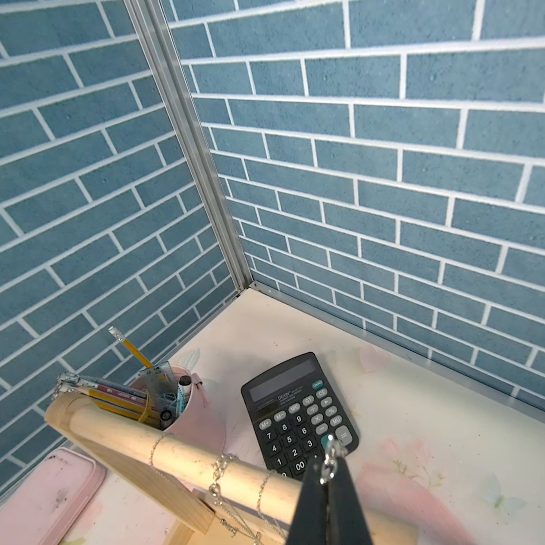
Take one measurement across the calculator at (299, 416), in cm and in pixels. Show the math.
Real size ≈ 12.1 cm
Edge pixels: (257, 438), (338, 397)
Apparent size = √((338 − 257)² + (438 − 397)²) = 91 px
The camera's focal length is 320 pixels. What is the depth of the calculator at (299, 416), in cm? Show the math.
Distance = focal length × real size / apparent size = 320 × 12.1 / 91 = 42.5 cm
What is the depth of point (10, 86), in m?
0.362
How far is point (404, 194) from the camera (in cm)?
37.8
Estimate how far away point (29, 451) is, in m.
0.490
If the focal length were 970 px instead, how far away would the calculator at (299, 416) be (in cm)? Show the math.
Distance = focal length × real size / apparent size = 970 × 12.1 / 91 = 129.0 cm
